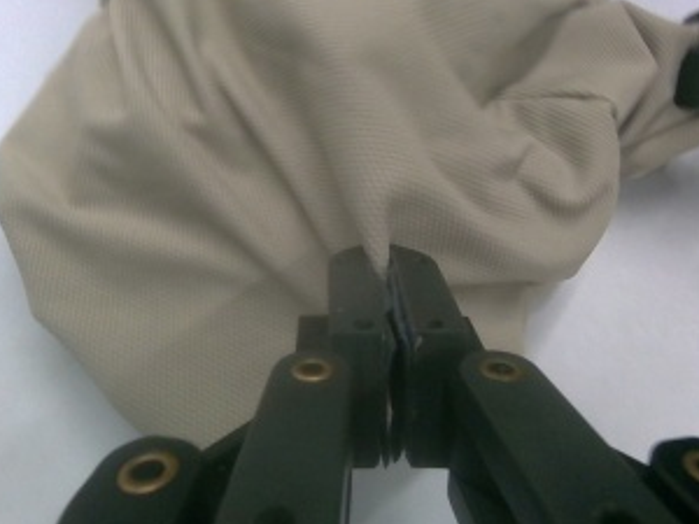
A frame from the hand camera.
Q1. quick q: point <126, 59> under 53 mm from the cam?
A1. No.

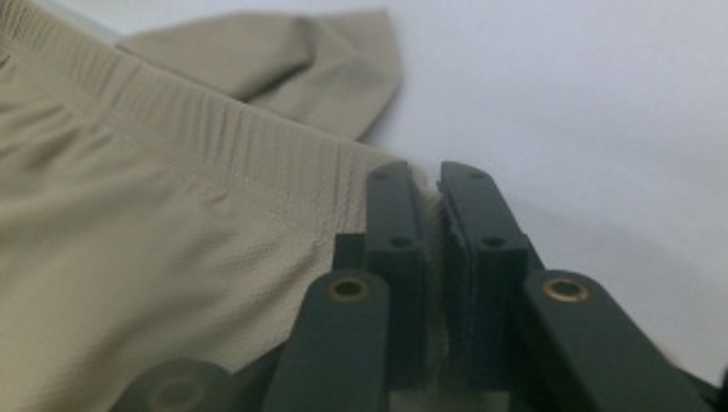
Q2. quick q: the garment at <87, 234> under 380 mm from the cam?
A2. Yes.

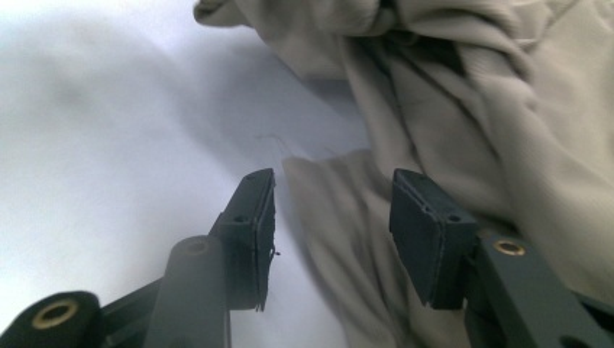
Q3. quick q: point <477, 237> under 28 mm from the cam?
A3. No.

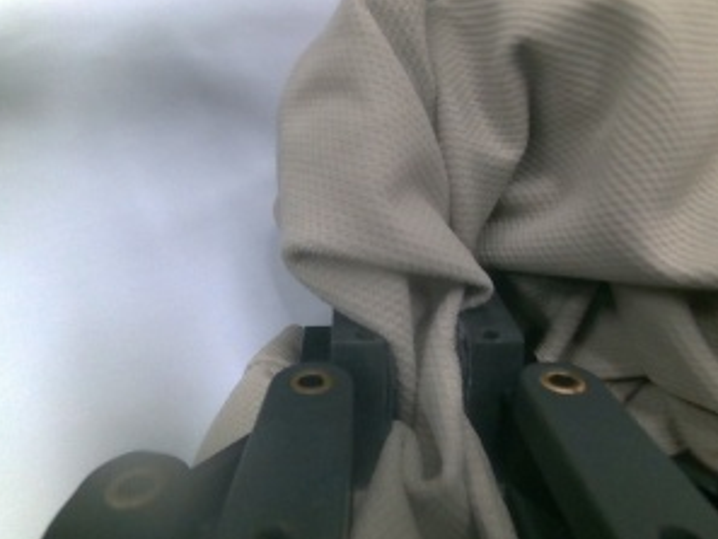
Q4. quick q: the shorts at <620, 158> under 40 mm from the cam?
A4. No.

